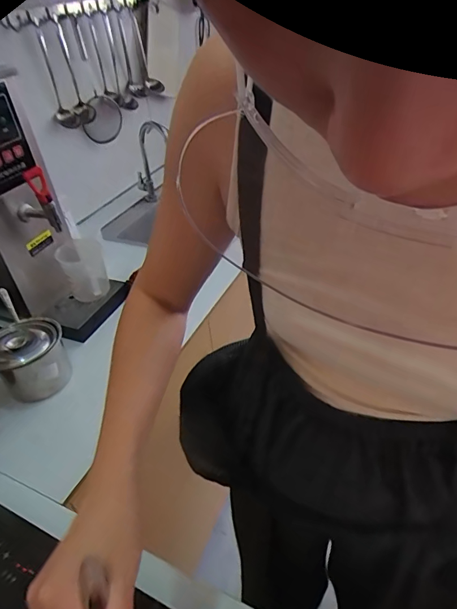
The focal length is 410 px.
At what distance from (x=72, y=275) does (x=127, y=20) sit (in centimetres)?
98.3

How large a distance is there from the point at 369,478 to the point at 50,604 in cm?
26.8

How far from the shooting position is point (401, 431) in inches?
13.68

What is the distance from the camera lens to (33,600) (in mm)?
256

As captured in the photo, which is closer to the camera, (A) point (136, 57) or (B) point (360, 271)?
(B) point (360, 271)

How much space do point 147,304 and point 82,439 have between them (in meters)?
0.45

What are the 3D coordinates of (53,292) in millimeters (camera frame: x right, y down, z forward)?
(-395, -27, 922)

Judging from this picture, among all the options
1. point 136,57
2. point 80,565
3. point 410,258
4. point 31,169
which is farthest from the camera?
point 136,57

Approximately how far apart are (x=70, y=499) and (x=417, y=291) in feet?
1.97

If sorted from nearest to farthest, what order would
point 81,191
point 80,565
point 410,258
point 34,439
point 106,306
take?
1. point 410,258
2. point 80,565
3. point 34,439
4. point 106,306
5. point 81,191

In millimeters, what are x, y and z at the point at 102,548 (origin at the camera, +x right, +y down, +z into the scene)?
(-87, 168, 281)

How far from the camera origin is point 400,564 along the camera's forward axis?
1.406 ft

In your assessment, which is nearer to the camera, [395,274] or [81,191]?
[395,274]

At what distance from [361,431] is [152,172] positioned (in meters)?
1.25

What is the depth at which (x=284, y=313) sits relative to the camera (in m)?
0.32

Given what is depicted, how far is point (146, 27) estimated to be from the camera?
1426 mm

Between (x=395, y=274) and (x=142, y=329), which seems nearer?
(x=395, y=274)

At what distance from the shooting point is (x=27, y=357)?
72.9 cm

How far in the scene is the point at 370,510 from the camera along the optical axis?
15.12 inches

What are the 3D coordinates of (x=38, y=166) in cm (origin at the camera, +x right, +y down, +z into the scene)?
(-36.9, -26.8, 79.3)

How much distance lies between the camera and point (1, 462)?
65.2 centimetres

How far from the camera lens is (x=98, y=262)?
94.6 centimetres

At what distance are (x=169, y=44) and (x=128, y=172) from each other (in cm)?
53.4
